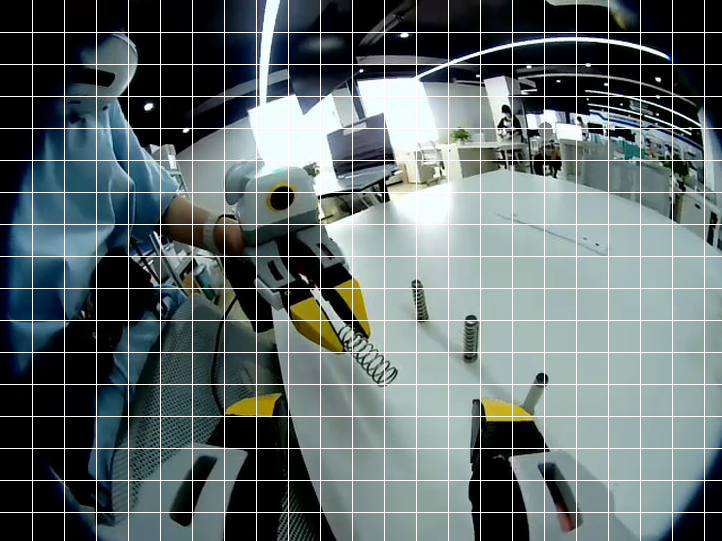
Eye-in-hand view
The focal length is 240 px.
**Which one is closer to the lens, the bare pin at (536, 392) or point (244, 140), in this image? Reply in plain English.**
The bare pin at (536, 392) is nearer.

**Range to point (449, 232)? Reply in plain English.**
The camera is 51.2 cm from point (449, 232).

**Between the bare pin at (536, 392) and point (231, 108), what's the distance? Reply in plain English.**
approx 477.8 cm

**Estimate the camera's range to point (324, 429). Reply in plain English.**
Around 21.1 cm.

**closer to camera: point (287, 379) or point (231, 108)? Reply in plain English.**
Point (287, 379).

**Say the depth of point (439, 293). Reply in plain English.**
The depth is 34.7 cm.

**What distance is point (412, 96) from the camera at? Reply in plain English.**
It's 357.0 cm away.

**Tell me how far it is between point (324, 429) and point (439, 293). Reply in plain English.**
I'd say 24.5 cm.

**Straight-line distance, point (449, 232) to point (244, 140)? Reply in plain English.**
Approximately 422.8 cm.

